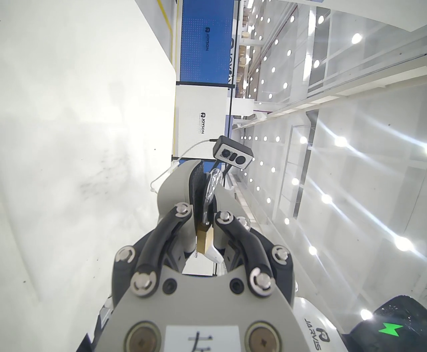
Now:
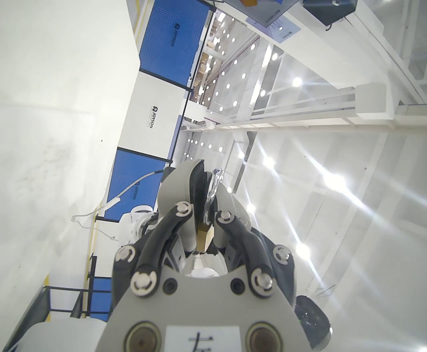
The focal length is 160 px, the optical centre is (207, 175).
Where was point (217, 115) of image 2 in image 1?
[267, 104]
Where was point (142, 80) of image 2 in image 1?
[186, 91]
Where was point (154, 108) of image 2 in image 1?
[202, 114]
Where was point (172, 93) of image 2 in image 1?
[216, 95]
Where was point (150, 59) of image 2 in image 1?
[190, 70]
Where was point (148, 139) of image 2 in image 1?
[202, 144]
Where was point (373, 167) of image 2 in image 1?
out of view
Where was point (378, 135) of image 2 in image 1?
out of view
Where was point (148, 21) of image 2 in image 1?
[181, 36]
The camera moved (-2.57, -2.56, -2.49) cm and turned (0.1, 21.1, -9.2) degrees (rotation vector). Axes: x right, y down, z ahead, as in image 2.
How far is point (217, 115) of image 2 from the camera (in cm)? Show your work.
Match in image 1: (267, 104)
Lens distortion: small
Without the rotation = (267, 104) rotated by (-0.1, -21.1, 9.2) degrees = (215, 115)
Disparity in x = 215 - 217 = -2 px, too small to triangulate
Depth ≈ 600.0 cm
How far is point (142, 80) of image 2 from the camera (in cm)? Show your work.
Match in image 1: (186, 91)
Lens distortion: small
Without the rotation = (186, 91) rotated by (-0.1, -21.1, 9.2) degrees = (137, 75)
Disparity in x = 137 - 142 = -5 px, too small to triangulate
Depth ≈ 266.4 cm
